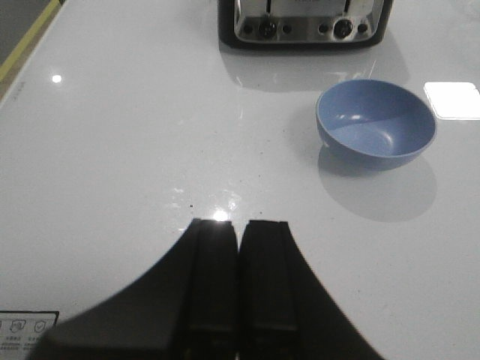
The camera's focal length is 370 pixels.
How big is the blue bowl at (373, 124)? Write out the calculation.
Real size ~ 13.1 cm
Opposite edges: (317, 110), (433, 139)
Apparent size = sqrt((433 - 317)**2 + (139 - 110)**2) = 120 px
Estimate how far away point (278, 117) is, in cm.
50.8
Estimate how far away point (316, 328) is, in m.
0.07
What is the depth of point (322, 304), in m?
0.08
